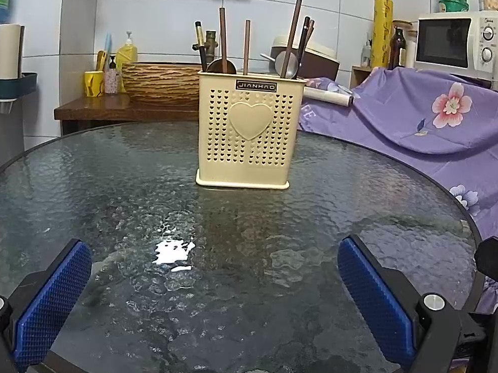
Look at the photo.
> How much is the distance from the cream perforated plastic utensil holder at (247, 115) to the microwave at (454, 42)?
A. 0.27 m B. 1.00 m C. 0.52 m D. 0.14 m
B
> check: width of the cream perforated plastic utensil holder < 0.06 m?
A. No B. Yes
A
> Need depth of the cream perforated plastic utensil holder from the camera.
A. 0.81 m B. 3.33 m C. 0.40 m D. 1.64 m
C
